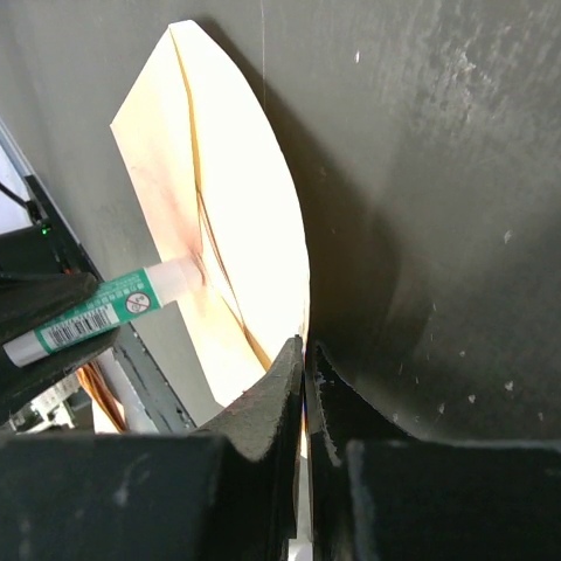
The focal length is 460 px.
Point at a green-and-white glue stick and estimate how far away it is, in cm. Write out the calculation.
Pixel: (143, 291)
Edges: (95, 293), (110, 329)
Span in pixels = √((110 − 95)² + (329 − 293)²) = 39 px
Real span ≈ 1.6 cm
Depth = focal length × real span ÷ span in pixels = 460 × 1.6 ÷ 39 = 18.9 cm
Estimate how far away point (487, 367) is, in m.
0.096
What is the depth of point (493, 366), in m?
0.095
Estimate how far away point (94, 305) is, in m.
0.184
